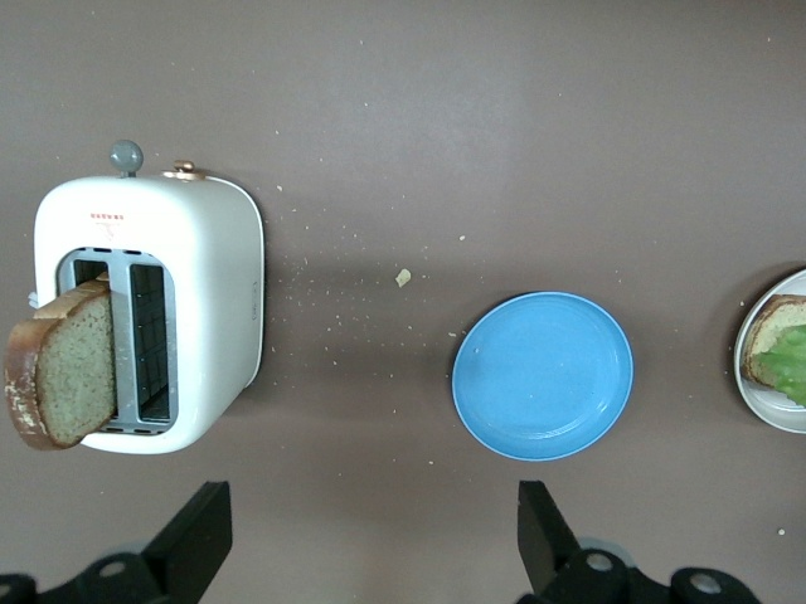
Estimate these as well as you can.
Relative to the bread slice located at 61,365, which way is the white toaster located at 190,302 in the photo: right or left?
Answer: right
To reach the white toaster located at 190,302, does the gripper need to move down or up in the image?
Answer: up
